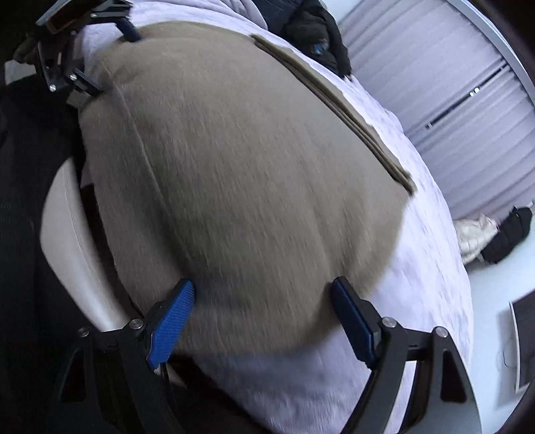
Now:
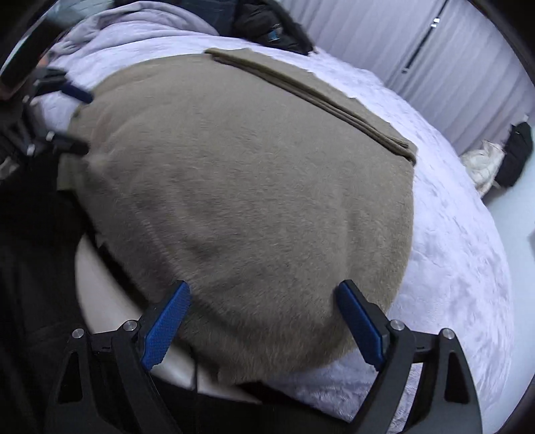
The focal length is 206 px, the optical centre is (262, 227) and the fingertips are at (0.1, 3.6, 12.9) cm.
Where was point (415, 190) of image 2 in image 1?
[406, 217]
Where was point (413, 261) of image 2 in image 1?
[391, 271]
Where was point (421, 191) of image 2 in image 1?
[411, 221]
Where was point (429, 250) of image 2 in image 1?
[408, 269]
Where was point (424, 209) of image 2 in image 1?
[410, 235]
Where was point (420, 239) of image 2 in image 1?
[402, 255]
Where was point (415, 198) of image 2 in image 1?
[404, 223]
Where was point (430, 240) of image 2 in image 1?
[411, 262]
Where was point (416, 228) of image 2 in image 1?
[400, 245]
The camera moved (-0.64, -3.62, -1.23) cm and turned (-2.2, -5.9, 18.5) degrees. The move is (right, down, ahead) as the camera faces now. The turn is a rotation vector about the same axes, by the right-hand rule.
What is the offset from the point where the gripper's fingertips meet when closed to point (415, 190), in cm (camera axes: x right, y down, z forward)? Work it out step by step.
In image 1: (406, 217)
Lens distortion: too large to triangulate
Estimated depth: about 22.1 cm
Right of the camera: about 21.0 cm
Down from the camera: about -5.1 cm
From the fingertips = (right, down, depth) - fingertips = (21.0, -5.1, 22.1) - (0.1, 3.6, 12.9) = (20.9, -8.7, 9.2) cm
Between the fingers? no
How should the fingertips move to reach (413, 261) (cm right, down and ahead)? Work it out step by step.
In image 1: (391, 271)
Lens distortion: too large to triangulate
Estimated depth: about 14.0 cm
Right of the camera: about 13.0 cm
Down from the camera: about 2.9 cm
From the fingertips = (right, down, depth) - fingertips = (13.0, 2.9, 14.0) - (0.1, 3.6, 12.9) = (12.9, -0.7, 1.1) cm
Between the fingers? no
